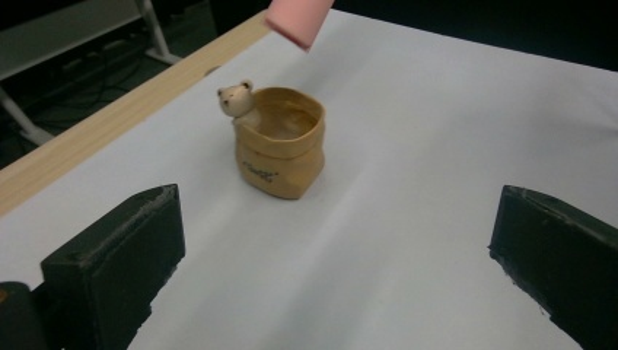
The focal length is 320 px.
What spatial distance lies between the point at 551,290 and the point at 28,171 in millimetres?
475

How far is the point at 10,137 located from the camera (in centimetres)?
133.7

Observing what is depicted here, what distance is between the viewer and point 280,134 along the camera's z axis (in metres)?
0.316

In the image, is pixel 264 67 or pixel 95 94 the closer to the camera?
pixel 264 67

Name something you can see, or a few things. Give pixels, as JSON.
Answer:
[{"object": "cup", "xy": [282, 140]}]

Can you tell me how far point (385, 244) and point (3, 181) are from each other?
416 millimetres

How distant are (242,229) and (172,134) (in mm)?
161

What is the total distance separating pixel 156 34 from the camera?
5.575 ft

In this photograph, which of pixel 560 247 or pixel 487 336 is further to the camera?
pixel 487 336

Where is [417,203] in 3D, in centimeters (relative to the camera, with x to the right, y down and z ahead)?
(10.3, 2.7, 30.0)

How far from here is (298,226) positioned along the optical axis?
0.284 meters

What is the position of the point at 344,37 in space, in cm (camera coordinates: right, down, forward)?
(5.8, -22.6, 51.8)

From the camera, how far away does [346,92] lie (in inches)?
16.43

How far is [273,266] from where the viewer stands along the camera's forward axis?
259 mm

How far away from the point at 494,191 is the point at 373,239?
13.6cm

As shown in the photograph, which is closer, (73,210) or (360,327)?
(360,327)

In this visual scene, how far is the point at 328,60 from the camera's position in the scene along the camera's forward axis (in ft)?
1.544

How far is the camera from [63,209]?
0.978 feet
